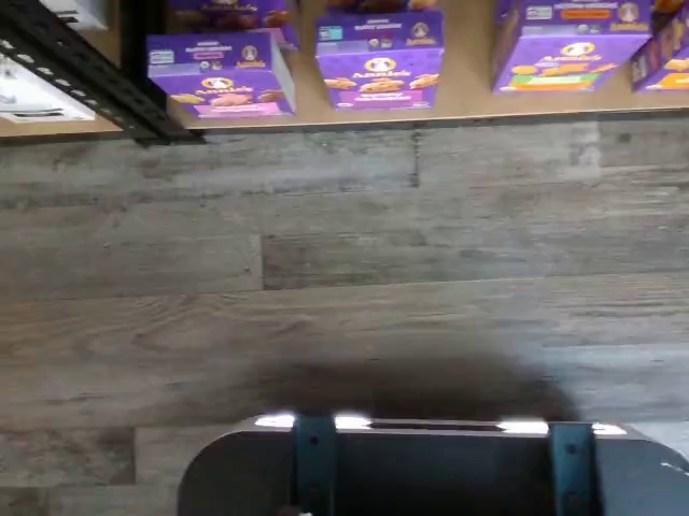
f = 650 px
Query: Find the real distance, not the image one, between the spot at pixel column 201, row 63 and the spot at pixel column 579, row 44.
Result: Around 0.414 m.
Query: So how far away from us is the spot at pixel column 616, row 363 in this picture?
Result: Around 0.924 m.
Query: What distance is the spot at pixel column 186, row 238 from the camera at?
Result: Around 0.981 m.
Query: What's the difference between how far the spot at pixel column 201, row 63 is and how far the spot at pixel column 440, row 469 is from the camera?
Result: Around 0.099 m.
Query: If I'm looking through this camera, how far away is the spot at pixel column 143, row 79?
Result: Around 0.869 m.
